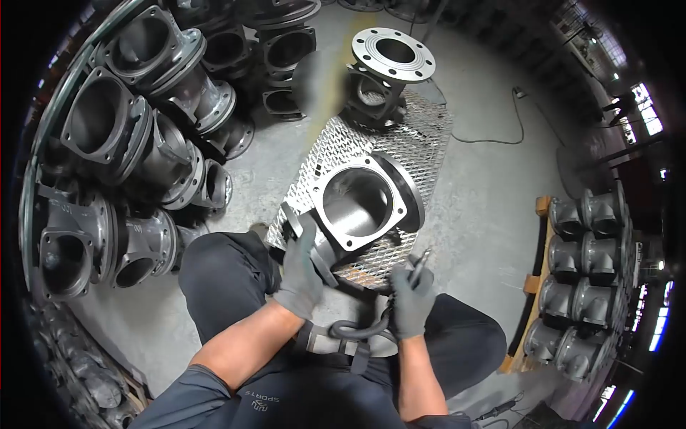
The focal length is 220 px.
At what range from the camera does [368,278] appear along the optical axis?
0.599m

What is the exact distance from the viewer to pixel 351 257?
0.594 m

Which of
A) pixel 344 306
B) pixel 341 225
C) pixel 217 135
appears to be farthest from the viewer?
pixel 344 306

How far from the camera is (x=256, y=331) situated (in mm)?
285

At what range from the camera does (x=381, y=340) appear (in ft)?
2.382

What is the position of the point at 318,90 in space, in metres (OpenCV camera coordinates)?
(-0.121, -0.585, 0.856)

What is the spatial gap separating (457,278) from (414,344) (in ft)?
2.045

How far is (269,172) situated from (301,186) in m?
0.282

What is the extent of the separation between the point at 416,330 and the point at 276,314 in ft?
0.792

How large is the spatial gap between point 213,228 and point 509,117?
5.791 feet

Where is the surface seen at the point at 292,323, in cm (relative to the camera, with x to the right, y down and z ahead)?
(-8.4, 16.3, 31.5)

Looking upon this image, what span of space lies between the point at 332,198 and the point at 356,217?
0.087m

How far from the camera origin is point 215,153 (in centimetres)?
71.9

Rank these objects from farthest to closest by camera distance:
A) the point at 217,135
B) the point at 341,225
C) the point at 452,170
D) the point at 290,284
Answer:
the point at 452,170, the point at 217,135, the point at 341,225, the point at 290,284

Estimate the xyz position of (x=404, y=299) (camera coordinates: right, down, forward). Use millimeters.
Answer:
(103, 138, 356)

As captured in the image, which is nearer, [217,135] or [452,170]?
[217,135]

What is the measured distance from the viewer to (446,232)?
33.78 inches

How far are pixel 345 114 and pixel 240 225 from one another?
550 millimetres

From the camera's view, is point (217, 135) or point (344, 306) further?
point (344, 306)

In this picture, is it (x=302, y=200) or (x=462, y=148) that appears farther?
(x=462, y=148)

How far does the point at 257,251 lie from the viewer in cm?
51.4

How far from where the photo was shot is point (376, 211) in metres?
0.615

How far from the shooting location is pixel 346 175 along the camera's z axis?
45.0cm
